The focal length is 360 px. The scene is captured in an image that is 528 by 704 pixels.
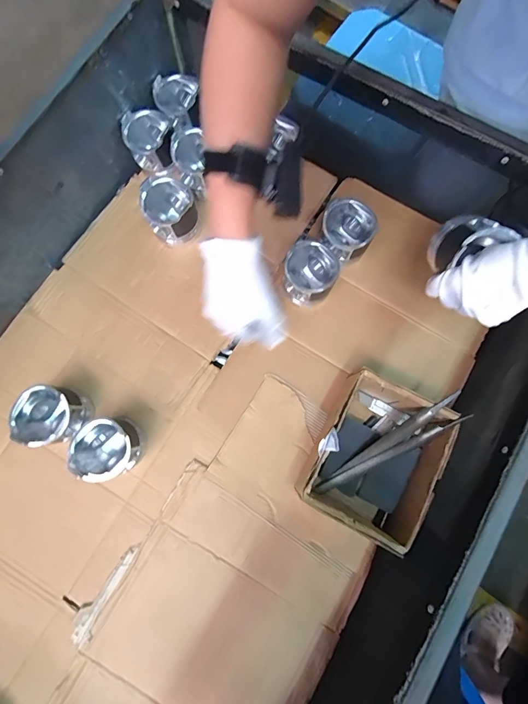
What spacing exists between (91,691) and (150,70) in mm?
952

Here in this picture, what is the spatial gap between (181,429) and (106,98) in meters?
0.53

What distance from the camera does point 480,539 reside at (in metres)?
0.38

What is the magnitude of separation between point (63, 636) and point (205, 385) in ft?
1.33

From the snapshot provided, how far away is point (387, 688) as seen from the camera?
367 mm

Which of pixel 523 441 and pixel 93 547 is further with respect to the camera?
pixel 93 547

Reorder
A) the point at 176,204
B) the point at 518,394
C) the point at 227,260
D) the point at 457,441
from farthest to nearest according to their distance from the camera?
the point at 176,204 → the point at 457,441 → the point at 518,394 → the point at 227,260

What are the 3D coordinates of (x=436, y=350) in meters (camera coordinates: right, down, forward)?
(0.292, -0.003, 0.614)

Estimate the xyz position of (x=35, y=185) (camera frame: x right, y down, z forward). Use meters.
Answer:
(-0.326, -0.238, 0.518)

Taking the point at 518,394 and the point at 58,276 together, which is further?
the point at 58,276

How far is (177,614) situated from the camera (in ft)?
1.75

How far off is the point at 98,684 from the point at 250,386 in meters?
0.47

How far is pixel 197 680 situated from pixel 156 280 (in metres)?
0.61

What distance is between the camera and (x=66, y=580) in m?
0.53

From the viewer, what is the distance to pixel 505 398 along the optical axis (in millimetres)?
467

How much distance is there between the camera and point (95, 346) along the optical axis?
60.1 cm

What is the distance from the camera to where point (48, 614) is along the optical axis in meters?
0.52

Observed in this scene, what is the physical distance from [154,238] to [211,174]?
32.8 cm

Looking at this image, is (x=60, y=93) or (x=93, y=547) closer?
(x=60, y=93)

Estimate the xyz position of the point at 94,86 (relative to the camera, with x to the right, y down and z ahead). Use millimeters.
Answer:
(-247, -387, 530)

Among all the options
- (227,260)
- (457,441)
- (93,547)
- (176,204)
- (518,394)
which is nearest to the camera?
(227,260)

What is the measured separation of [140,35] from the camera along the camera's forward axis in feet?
1.82

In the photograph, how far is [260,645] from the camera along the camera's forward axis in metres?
0.53
